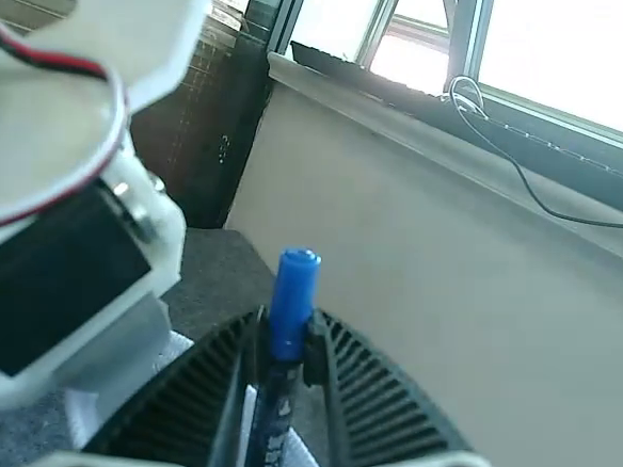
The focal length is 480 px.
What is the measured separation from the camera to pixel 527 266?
422mm

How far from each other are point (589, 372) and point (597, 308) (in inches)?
2.08

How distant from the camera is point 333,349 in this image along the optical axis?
111mm

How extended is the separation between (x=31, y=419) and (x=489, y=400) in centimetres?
37.6

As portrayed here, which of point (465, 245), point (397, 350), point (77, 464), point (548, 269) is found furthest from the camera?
point (397, 350)

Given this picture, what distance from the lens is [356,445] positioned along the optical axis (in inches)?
3.26

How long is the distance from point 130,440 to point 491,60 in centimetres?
89.8

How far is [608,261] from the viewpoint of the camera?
37.5cm

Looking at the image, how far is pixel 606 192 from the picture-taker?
0.354 metres

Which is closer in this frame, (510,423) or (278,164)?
(510,423)

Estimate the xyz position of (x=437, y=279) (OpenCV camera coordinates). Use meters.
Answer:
(0.128, 0.047, 0.486)

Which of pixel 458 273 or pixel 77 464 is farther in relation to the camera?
pixel 458 273

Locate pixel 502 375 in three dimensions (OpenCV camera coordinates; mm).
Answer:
(175, 130, 440)

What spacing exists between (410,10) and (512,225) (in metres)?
0.838

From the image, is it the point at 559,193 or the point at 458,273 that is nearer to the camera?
the point at 559,193

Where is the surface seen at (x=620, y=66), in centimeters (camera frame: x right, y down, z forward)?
(43.5, -23.5, 67.2)

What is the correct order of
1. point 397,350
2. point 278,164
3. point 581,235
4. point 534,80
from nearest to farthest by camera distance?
1. point 581,235
2. point 397,350
3. point 278,164
4. point 534,80

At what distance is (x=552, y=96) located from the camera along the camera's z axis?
76.7 centimetres

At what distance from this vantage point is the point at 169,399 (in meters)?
0.092

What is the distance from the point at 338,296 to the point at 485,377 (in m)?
0.193

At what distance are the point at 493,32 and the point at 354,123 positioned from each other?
42.6 centimetres

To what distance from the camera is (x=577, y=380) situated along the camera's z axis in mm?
396

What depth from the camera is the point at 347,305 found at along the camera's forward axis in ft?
1.881
